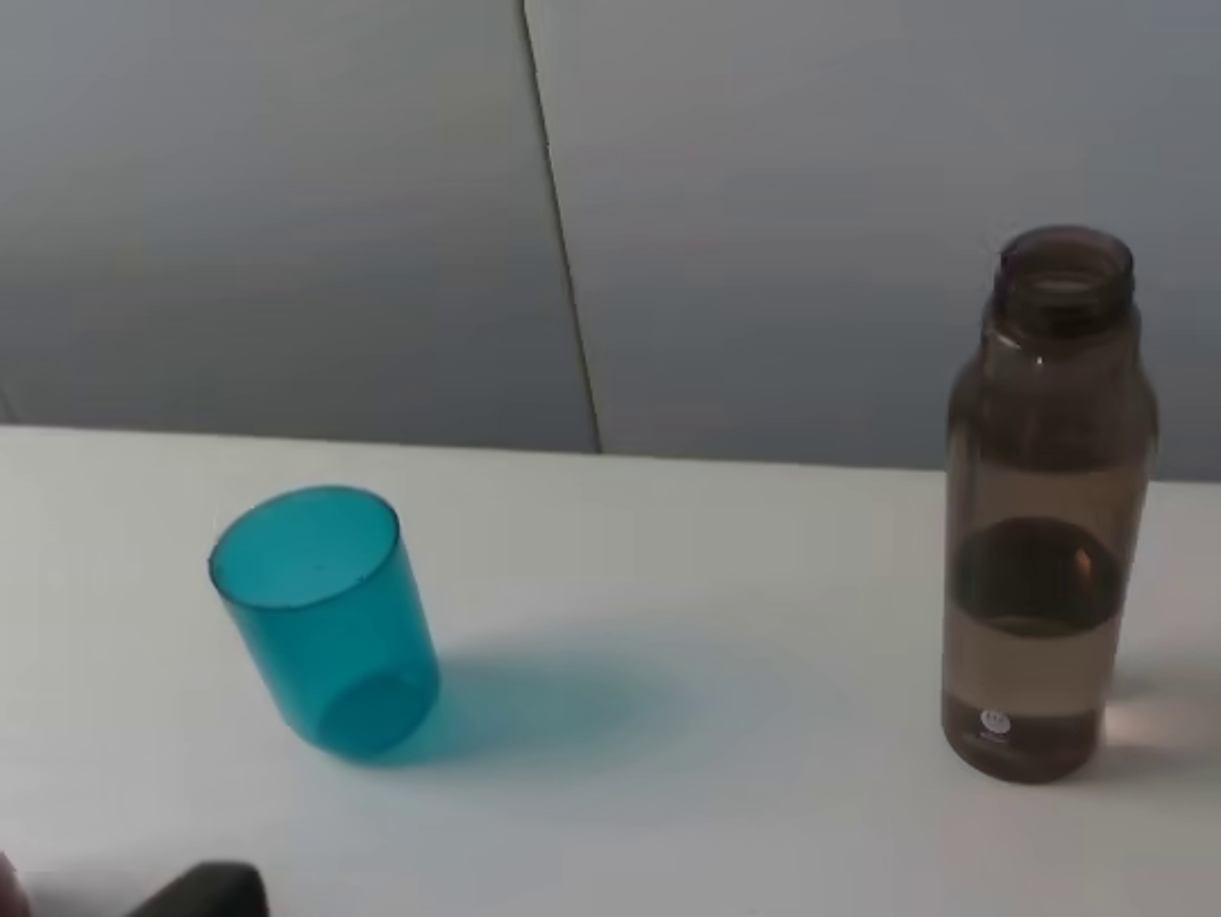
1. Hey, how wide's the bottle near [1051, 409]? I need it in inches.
2.4 inches
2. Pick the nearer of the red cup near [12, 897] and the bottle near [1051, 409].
the bottle
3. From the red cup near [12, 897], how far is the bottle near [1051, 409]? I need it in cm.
38.6 centimeters
